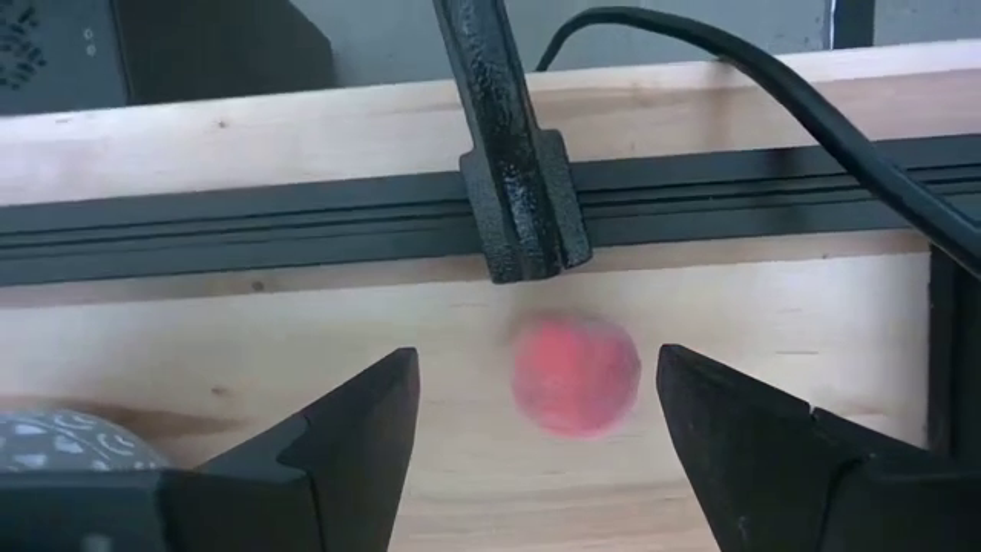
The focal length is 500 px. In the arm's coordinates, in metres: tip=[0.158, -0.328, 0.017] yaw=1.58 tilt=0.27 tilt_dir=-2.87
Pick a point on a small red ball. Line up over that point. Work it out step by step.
Small red ball: pixel (577, 359)
Where the gripper would land: (538, 337)
Offset right in the picture ≈ 0.010 m
Offset up in the picture ≈ -0.005 m
Picture right, in the arm's axes = (cos(yaw), sin(yaw)) = (cos(1.58), sin(1.58)) = (-0.009, 1.000)
Picture up, in the arm's axes = (-sin(yaw), cos(yaw)) = (-1.000, -0.009)
Move = offset right × picture right + offset up × picture up = 0.010 × (-0.009, 1.000) + (-0.005) × (-1.000, -0.009) = (0.005, 0.010) m
New position = tip + move = (0.158, -0.328) + (0.005, 0.010) = (0.163, -0.318) m
Distance to move = √(0.005² + 0.010²) = 0.011 m
Lined up before the move (within 0.02 m)? 0.011 < 0.02, so yes
